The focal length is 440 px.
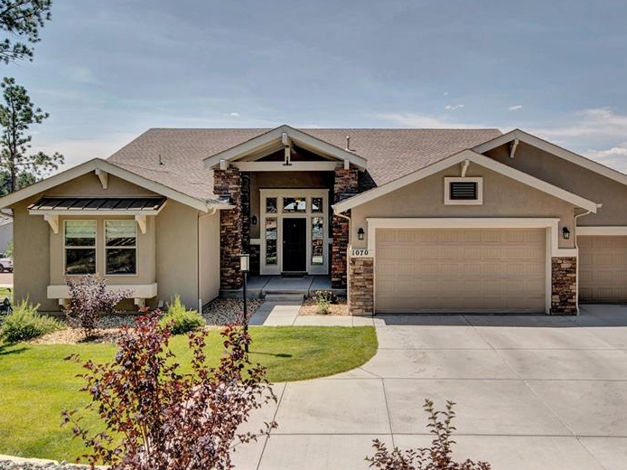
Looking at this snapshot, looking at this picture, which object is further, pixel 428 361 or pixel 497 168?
pixel 497 168

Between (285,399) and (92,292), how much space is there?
6380 millimetres

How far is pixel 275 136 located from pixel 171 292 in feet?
17.5

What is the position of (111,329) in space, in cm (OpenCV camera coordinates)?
(-480, 222, 1110)

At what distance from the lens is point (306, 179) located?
15510 millimetres

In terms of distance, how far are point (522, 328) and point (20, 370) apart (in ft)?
33.4

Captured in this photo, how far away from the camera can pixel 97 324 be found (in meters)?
10.8

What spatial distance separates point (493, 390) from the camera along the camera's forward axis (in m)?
6.66

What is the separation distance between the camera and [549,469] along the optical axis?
4551mm

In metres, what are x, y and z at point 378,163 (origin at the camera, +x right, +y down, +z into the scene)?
(2.41, -2.67, 15.72)

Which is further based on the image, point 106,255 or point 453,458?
point 106,255

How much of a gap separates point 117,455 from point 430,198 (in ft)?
29.8

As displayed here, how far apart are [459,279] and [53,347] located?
30.8 ft

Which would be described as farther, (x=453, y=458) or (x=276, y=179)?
(x=276, y=179)

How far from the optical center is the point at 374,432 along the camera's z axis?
547 centimetres

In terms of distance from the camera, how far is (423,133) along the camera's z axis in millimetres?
18510

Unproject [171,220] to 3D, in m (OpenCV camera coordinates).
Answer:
(-3.85, -0.42, 12.31)

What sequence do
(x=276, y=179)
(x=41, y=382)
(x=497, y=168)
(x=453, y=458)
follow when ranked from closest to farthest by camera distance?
1. (x=453, y=458)
2. (x=41, y=382)
3. (x=497, y=168)
4. (x=276, y=179)

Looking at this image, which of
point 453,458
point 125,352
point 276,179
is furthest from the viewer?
point 276,179

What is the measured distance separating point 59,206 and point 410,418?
34.2ft

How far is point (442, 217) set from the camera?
11.1 metres

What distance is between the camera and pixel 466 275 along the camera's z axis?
37.3ft

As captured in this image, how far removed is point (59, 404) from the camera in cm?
654
